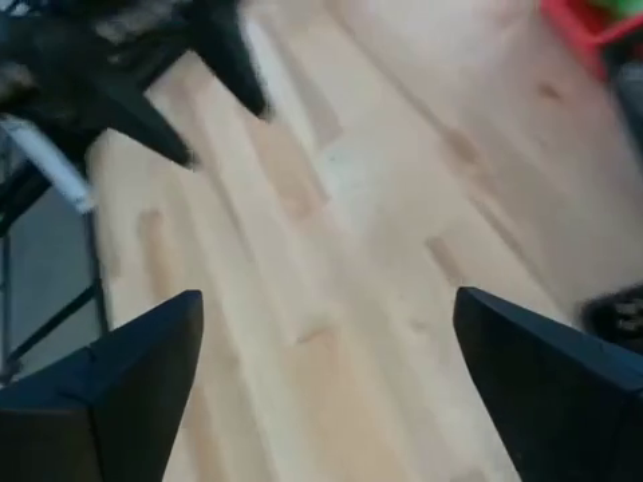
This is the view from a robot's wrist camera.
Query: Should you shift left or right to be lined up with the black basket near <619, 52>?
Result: right
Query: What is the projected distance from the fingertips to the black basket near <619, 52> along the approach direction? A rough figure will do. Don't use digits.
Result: one hundred sixty-one millimetres
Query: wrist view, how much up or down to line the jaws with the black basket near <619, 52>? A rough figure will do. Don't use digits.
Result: sixty-seven millimetres up
